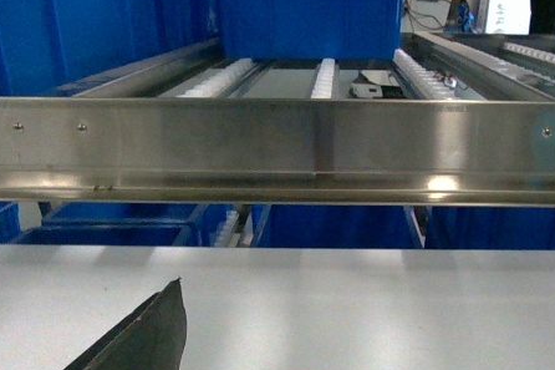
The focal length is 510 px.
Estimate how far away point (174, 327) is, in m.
0.097
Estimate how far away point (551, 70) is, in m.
1.023
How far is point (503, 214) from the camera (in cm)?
79.0
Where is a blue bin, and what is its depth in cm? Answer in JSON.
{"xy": [339, 11], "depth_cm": 88.1}
